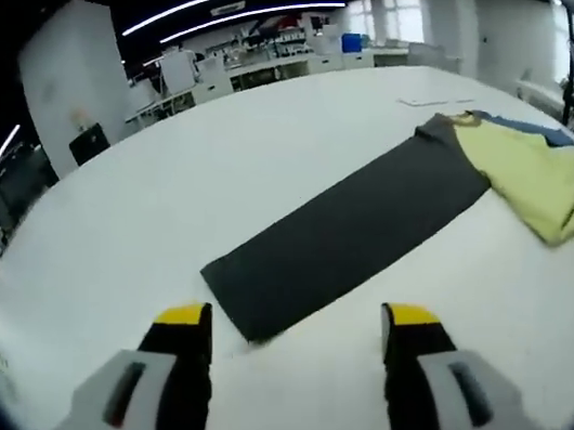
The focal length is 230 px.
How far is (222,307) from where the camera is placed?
0.532ft

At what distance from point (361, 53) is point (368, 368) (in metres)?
2.715

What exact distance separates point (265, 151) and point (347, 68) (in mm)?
2316

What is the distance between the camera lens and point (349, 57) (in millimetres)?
1955

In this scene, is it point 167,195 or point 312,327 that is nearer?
point 312,327

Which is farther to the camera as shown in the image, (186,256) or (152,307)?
(186,256)

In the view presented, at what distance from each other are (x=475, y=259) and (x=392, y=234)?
0.271 ft

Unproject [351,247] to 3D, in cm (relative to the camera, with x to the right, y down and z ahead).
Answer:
(5.3, 2.7, 18.3)

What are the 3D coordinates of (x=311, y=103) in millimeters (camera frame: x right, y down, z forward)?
(59, -275, 515)

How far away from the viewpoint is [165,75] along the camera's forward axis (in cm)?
162.7

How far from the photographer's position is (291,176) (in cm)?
28.1

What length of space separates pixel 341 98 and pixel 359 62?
6.928 feet

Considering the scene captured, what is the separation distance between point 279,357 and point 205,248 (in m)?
0.131

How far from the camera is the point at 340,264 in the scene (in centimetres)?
17.3

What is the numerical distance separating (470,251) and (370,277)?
97mm

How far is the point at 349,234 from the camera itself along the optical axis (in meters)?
0.194

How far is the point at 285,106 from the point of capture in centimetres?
52.7

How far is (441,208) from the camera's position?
19.1 centimetres

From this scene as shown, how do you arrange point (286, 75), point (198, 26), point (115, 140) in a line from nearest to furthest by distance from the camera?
point (115, 140)
point (286, 75)
point (198, 26)

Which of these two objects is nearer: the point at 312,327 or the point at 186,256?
the point at 312,327

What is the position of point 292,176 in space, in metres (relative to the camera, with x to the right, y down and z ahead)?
(0.007, -0.048, 0.281)

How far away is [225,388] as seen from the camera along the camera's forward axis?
11.6 cm

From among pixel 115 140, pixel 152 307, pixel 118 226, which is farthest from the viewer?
pixel 115 140
